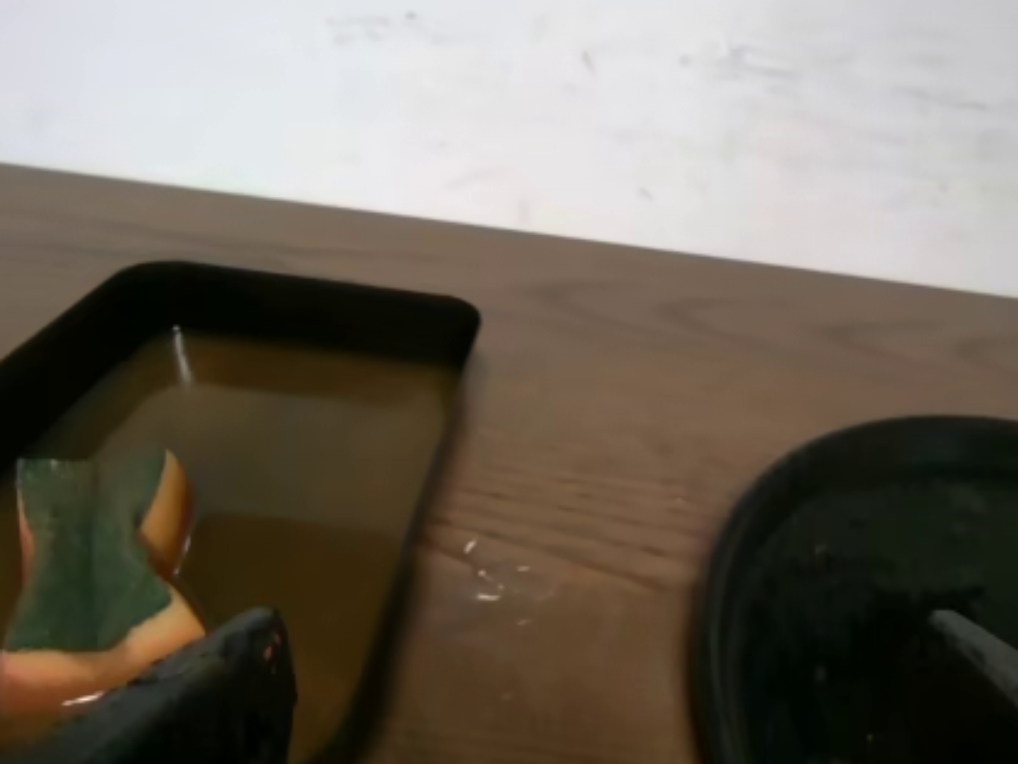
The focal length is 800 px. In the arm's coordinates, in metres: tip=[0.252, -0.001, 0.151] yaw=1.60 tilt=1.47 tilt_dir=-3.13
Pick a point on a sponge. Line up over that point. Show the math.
Sponge: pixel (89, 569)
Spot straight below the gripper: below the picture
Gap right in the picture ≈ -0.150 m
Gap up in the picture ≈ 0.120 m
Picture right, in the arm's axes = (cos(yaw), sin(yaw)) = (cos(1.60), sin(1.60)) = (-0.029, 1.000)
Picture up, in the arm's axes = (-sin(yaw), cos(yaw)) = (-1.000, -0.029)
Move = gap right × picture right + gap up × picture up = -0.150 × (-0.029, 1.000) + 0.120 × (-1.000, -0.029) = (-0.116, -0.153) m
Goal = tip + move = (0.252, -0.001) + (-0.116, -0.153) = (0.136, -0.154) m
Length of the move = √((-0.116)² + (-0.153)²) = 0.192 m
Already lined up (within 0.02 m)? 0.192 ≥ 0.02, so no
